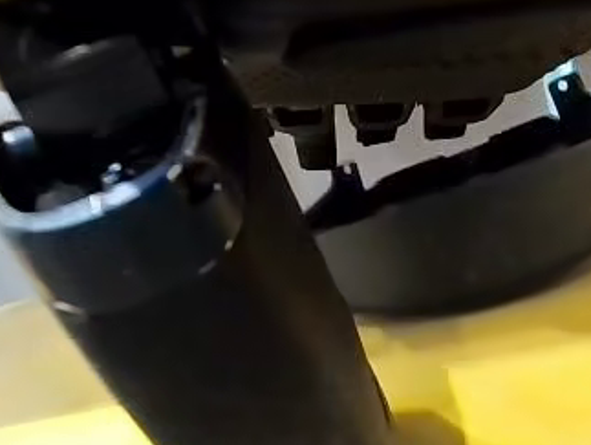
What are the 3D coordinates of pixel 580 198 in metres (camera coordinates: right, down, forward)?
(0.080, -0.007, 0.152)

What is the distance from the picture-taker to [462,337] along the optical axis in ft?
0.521

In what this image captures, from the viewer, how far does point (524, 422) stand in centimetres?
12.5

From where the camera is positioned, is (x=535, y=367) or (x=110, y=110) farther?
(x=535, y=367)

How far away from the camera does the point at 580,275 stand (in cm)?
16.8

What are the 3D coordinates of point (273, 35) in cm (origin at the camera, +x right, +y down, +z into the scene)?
(-0.2, -2.1, 6.2)

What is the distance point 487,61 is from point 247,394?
52 mm

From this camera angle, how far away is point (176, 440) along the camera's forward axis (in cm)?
7.1

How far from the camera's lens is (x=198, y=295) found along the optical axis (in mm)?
62

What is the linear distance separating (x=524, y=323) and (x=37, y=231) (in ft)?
0.435

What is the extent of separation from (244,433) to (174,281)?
0.024 m

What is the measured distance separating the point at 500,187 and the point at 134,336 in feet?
0.403

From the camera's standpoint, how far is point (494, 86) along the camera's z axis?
0.082m

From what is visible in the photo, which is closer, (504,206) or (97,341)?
(97,341)

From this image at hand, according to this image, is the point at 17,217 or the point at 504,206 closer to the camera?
the point at 17,217

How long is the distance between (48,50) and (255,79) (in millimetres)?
25

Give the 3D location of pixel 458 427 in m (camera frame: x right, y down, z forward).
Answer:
(0.040, 0.050, 0.131)

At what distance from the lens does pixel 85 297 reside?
2.43 inches

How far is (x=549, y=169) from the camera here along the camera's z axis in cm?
15.2

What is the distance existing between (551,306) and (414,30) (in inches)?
4.86

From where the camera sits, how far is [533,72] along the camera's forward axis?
0.252ft
